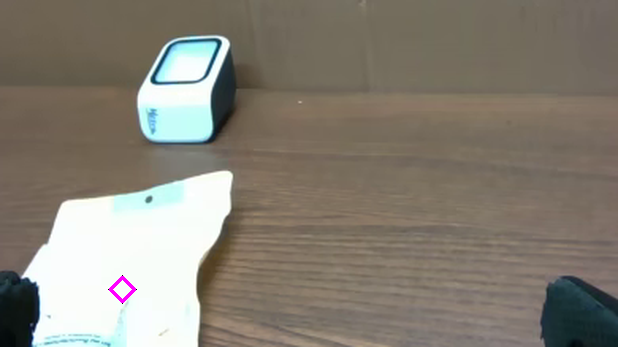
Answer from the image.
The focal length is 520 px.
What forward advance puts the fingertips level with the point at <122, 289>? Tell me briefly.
Close to 18.7 centimeters.
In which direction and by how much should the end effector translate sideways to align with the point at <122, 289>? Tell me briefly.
Estimate: 11.8 centimeters left.
